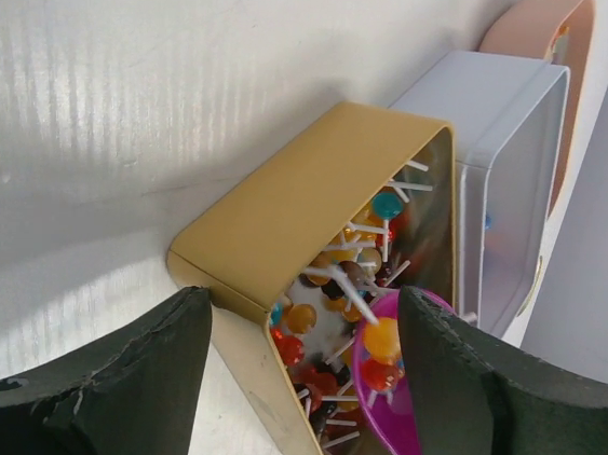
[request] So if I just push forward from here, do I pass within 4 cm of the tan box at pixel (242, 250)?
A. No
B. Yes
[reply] B
